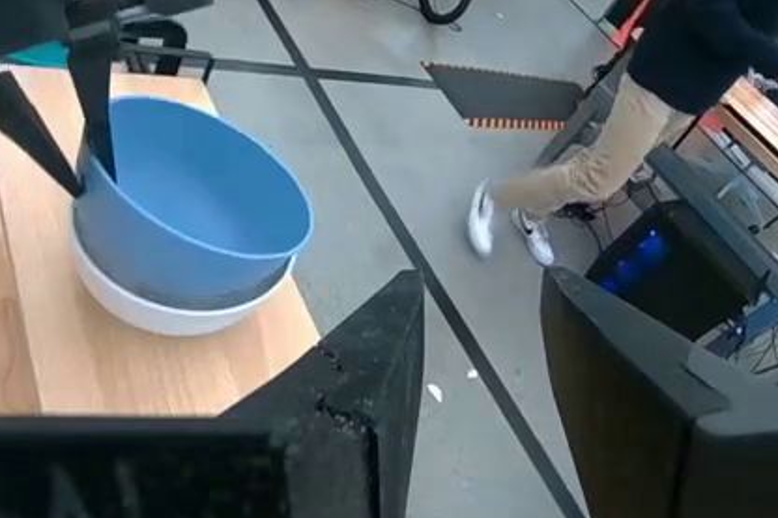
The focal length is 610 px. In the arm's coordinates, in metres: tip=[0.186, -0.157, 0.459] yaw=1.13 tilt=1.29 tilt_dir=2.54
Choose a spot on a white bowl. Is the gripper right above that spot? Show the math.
White bowl: at (159, 318)
Where the gripper would land: below the picture
Gap right in the picture ≈ -0.049 m
Gap up in the picture ≈ 0.159 m
Picture right, in the arm's axes = (cos(yaw), sin(yaw)) = (cos(1.13), sin(1.13)) = (0.427, 0.904)
Picture up, in the arm's axes = (-sin(yaw), cos(yaw)) = (-0.904, 0.427)
Move = gap right × picture right + gap up × picture up = -0.049 × (0.427, 0.904) + 0.159 × (-0.904, 0.427) = (-0.165, 0.024) m
Goal = tip + move = (0.186, -0.157) + (-0.165, 0.024) = (0.021, -0.133) m
Distance to move = √((-0.165)² + 0.024²) = 0.167 m
Lined up (within 0.02 m)? 0.167 ≥ 0.02, so no
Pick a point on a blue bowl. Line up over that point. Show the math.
Blue bowl: at (201, 186)
Where the gripper would land: below the picture
Gap right in the picture ≈ -0.058 m
Gap up in the picture ≈ 0.261 m
Picture right, in the arm's axes = (cos(yaw), sin(yaw)) = (cos(1.13), sin(1.13)) = (0.427, 0.904)
Picture up, in the arm's axes = (-sin(yaw), cos(yaw)) = (-0.904, 0.427)
Move = gap right × picture right + gap up × picture up = -0.058 × (0.427, 0.904) + 0.261 × (-0.904, 0.427) = (-0.261, 0.059) m
Goal = tip + move = (0.186, -0.157) + (-0.261, 0.059) = (-0.075, -0.098) m
Distance to move = √((-0.261)² + 0.059²) = 0.268 m
Lined up already (within 0.02 m)? 0.268 ≥ 0.02, so no
